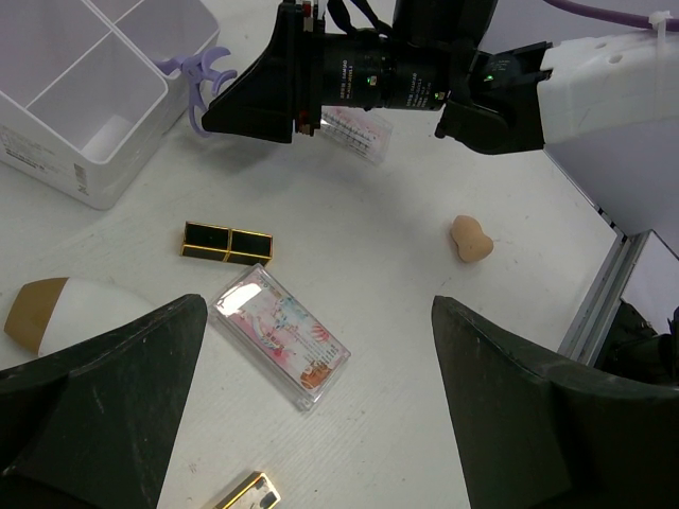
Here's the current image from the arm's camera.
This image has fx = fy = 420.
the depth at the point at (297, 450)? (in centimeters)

32.9 centimeters

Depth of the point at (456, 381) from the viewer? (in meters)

0.119 meters

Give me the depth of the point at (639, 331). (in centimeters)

55.3 centimeters

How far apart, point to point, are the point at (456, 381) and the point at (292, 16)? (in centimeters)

27.6 centimeters

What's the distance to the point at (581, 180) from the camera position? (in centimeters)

69.5 centimeters

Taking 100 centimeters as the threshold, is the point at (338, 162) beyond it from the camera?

no

